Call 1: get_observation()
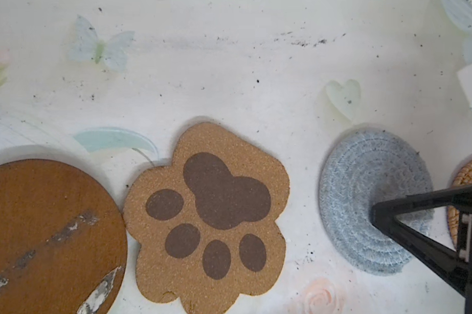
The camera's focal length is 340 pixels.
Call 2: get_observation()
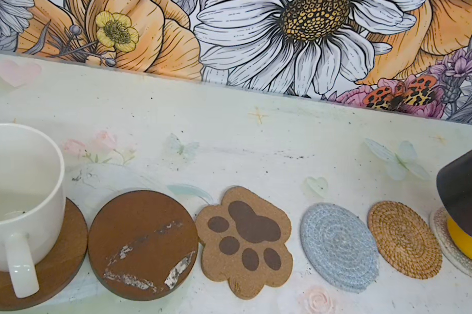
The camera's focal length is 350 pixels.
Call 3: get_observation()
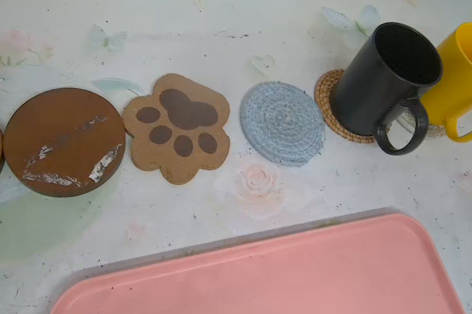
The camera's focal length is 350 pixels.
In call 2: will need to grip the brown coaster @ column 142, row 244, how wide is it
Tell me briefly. About 4.2 inches.
